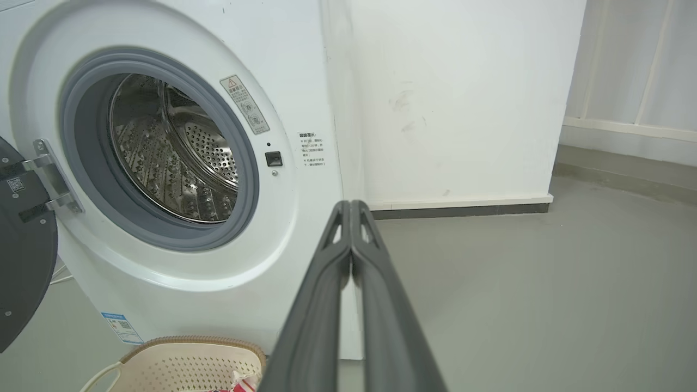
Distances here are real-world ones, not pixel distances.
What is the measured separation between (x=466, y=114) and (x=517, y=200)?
0.390 metres

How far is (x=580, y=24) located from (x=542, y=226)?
25.55 inches

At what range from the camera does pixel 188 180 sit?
30.83 inches

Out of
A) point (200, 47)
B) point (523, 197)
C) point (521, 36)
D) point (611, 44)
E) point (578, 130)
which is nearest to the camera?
point (200, 47)

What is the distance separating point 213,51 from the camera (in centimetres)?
33.6

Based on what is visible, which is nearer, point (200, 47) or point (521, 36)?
point (200, 47)

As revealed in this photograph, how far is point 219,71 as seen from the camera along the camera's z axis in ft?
1.142

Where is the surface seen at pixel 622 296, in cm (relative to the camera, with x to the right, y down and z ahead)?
(70.4, 26.7, 65.0)

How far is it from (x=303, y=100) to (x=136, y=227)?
1.351 feet

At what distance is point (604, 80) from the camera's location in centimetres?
118.9

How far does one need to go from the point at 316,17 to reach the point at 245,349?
550 mm

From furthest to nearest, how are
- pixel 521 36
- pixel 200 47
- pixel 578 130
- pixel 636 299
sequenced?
pixel 578 130 → pixel 521 36 → pixel 636 299 → pixel 200 47

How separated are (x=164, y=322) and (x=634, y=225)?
1440mm

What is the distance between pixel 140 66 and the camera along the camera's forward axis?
350 millimetres

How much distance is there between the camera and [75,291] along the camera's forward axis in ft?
2.885

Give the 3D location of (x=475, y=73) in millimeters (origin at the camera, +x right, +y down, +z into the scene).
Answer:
(408, -379, 852)

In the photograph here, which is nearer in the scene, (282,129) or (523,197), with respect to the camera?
(282,129)

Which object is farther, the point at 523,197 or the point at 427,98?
the point at 523,197

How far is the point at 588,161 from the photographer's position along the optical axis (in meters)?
1.245

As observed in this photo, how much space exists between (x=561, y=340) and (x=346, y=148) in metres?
0.639

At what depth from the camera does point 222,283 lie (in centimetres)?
51.4

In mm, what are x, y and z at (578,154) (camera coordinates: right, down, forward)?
(1164, -188, 1319)

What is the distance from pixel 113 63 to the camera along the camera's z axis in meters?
0.354
